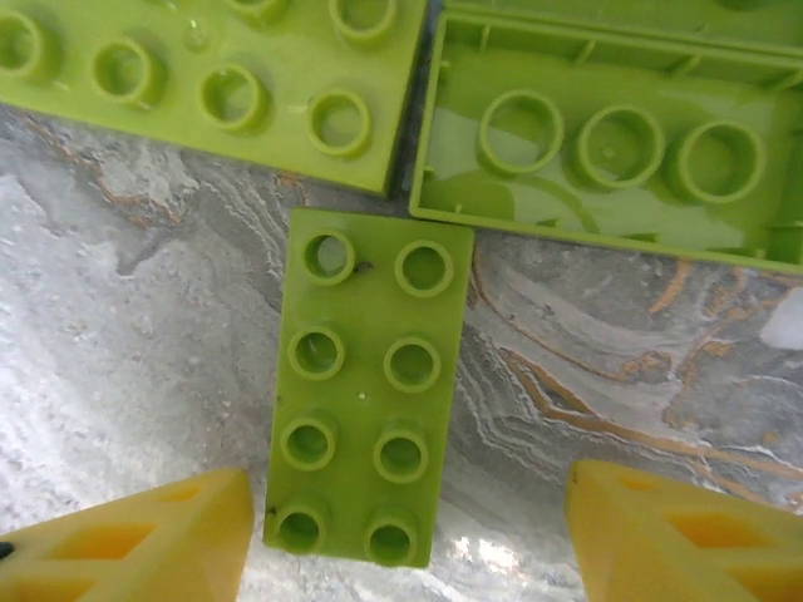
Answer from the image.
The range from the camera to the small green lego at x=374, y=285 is 3.3 inches.
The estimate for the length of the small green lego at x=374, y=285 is 2.4 inches.
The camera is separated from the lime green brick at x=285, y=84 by 2.8 inches.
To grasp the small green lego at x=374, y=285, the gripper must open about 1.2 inches.
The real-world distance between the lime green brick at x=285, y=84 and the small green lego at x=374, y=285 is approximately 1.3 inches.
